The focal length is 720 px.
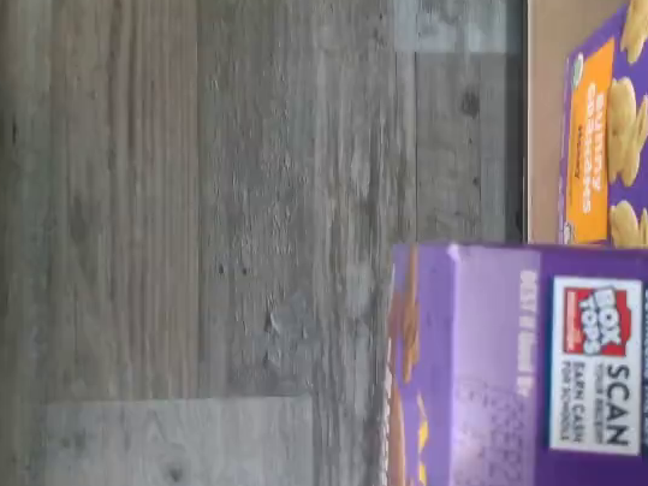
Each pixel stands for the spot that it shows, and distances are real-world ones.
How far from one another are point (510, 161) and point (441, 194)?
0.184ft

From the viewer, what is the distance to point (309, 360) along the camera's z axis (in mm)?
516

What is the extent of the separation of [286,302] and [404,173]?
12.6cm

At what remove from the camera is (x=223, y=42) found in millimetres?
528

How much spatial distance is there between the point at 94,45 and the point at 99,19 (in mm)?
19

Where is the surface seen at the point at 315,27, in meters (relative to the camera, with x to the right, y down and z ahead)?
(-0.006, -0.156, 0.529)

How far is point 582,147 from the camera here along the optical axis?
0.41 meters

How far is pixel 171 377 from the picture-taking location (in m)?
0.52

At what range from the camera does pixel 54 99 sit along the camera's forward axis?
0.53 meters

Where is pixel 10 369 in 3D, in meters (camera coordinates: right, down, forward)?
(-0.216, 0.088, 0.515)

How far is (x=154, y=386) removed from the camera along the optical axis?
1.688 feet

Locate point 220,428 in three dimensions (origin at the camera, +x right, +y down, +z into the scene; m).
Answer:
(-0.072, 0.130, 0.513)

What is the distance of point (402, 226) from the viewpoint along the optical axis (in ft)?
1.71

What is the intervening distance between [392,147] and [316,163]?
56 mm

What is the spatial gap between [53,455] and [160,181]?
0.666 feet

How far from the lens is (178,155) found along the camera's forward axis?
1.718 ft

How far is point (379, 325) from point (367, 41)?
206 millimetres

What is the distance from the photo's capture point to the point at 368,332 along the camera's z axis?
0.52 m
